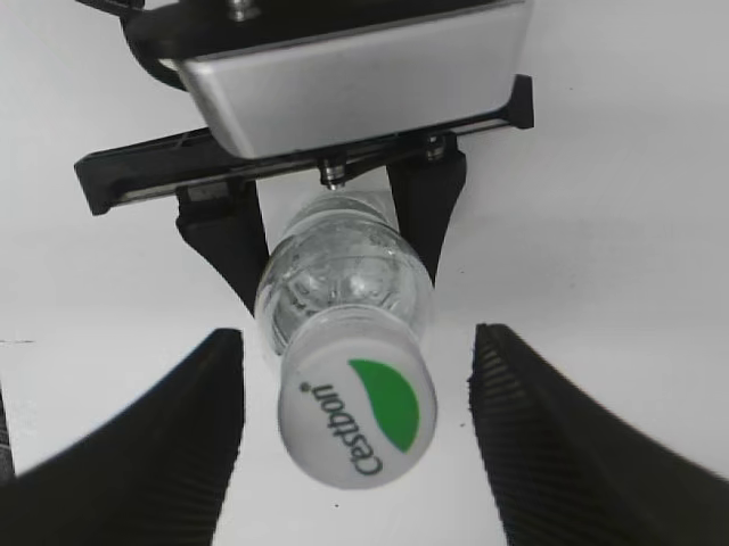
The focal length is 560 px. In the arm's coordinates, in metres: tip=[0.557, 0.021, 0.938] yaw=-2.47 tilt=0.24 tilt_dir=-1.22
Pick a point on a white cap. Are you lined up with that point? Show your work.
White cap: at (357, 415)
Going straight down, the gripper lands at: (362, 368)
Offset right in the picture ~ -0.002 m
Offset up in the picture ~ -0.002 m
Picture right, in the arm's axes = (cos(yaw), sin(yaw)) = (cos(-2.47), sin(-2.47)) = (-0.783, -0.622)
Picture up, in the arm's axes = (-sin(yaw), cos(yaw)) = (0.622, -0.783)
Move = offset right * picture right + offset up * picture up = -0.002 * (-0.783, -0.622) + (-0.002) * (0.622, -0.783) = (0.000, 0.003) m
Goal = tip + move = (0.557, 0.021) + (0.000, 0.003) = (0.557, 0.024) m
Distance to move = sqrt(0.000**2 + 0.003**2) = 0.003 m
Lined up (within 0.02 m)? 0.003 < 0.02, so yes
